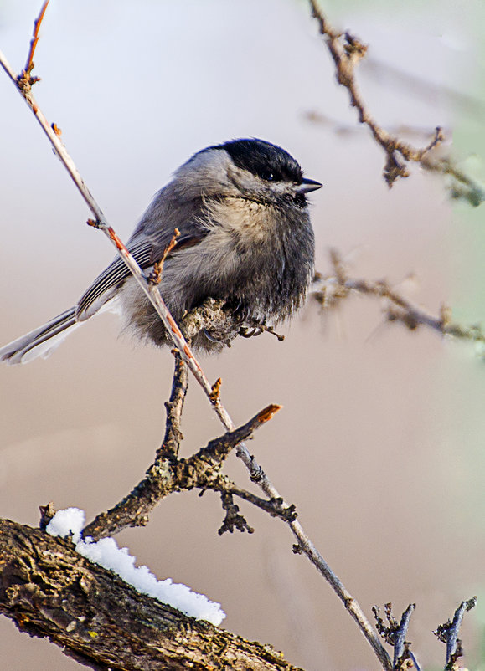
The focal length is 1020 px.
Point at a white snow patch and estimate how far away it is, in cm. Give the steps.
Position in the image: (131, 571)
Edges: (51, 519), (220, 622)
Apparent size = √((220 − 51)² + (622 − 519)²) = 198 px
Physical size ≈ 5.6 cm
Distance = focal length × physical size / apparent size = 1020 × 5.6 / 198 = 28.8 cm
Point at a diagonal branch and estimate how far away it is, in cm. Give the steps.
Position in the image: (178, 468)
Edges: (95, 539), (276, 405)
Apparent size = √((276 − 95)² + (539 − 405)²) = 225 px
Physical size ≈ 6.2 cm
Distance = focal length × physical size / apparent size = 1020 × 6.2 / 225 = 28.1 cm
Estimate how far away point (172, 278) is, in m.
0.42
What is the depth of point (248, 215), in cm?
43.2
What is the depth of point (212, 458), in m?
0.28
